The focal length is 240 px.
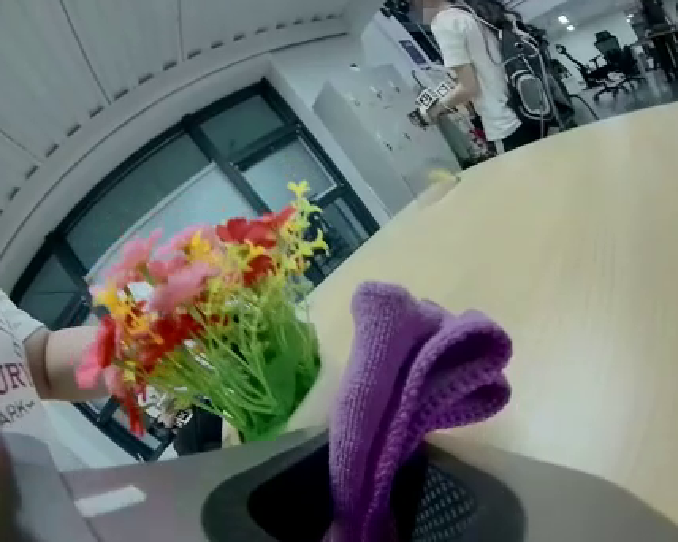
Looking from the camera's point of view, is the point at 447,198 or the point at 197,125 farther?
the point at 197,125

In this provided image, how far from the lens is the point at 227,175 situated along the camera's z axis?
7.770ft

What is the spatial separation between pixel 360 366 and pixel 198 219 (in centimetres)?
268.4

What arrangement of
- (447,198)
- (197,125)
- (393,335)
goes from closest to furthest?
1. (393,335)
2. (447,198)
3. (197,125)

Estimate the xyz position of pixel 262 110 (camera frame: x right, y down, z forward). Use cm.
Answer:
(-93.3, -192.4, 264.2)

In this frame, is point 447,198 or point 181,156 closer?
point 447,198

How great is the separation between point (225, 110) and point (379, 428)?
3352 millimetres

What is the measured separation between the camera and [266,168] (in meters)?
2.54

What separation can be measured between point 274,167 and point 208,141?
74.8 centimetres

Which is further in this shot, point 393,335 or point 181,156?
point 181,156

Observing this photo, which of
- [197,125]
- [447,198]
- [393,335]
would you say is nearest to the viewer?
[393,335]

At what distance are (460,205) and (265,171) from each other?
8.116 feet

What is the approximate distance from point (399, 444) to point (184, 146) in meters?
3.16

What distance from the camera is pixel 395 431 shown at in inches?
2.62

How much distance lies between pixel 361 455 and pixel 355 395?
0.02m

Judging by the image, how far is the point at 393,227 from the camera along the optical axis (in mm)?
744

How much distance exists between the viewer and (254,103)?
2608 millimetres

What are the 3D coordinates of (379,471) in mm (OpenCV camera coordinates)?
(13, 69, 65)

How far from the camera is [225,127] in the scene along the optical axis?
247.9 cm

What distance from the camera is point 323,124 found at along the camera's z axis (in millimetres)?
2370

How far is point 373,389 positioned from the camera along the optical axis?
71 mm

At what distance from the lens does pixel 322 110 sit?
2.24 meters

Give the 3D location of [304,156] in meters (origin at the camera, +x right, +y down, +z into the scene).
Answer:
(-0.403, -1.321, 2.706)
